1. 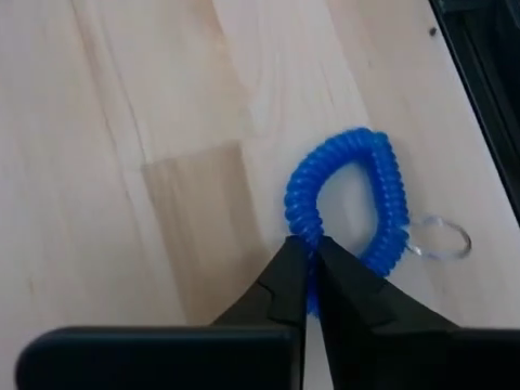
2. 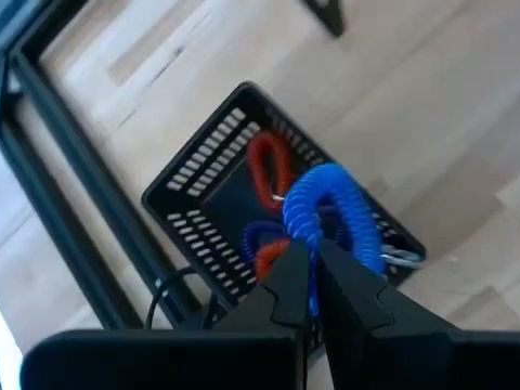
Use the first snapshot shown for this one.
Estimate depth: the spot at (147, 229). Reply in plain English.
The spot at (147, 229) lies at roughly 9.4 cm from the camera.

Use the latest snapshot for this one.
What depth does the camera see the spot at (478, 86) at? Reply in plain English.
The spot at (478, 86) is at a depth of 23.2 cm.

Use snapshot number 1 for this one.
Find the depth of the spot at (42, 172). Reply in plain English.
The camera depth at the spot at (42, 172) is 8.9 cm.

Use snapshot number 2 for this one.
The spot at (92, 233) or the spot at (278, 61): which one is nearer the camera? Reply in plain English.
The nearer to the camera, of the spot at (92, 233) and the spot at (278, 61), is the spot at (278, 61).

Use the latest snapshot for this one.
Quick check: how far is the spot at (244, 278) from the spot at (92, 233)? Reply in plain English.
Going straight from the spot at (244, 278) to the spot at (92, 233) covers 16.1 cm.

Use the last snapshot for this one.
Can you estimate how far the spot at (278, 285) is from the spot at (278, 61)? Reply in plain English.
The distance separating the spot at (278, 61) and the spot at (278, 285) is roughly 24.1 cm.

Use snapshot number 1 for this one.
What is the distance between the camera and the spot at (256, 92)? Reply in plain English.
The z-distance from the camera to the spot at (256, 92) is 10.7 cm.

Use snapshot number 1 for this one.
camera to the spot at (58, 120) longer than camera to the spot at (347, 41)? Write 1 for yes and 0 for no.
0

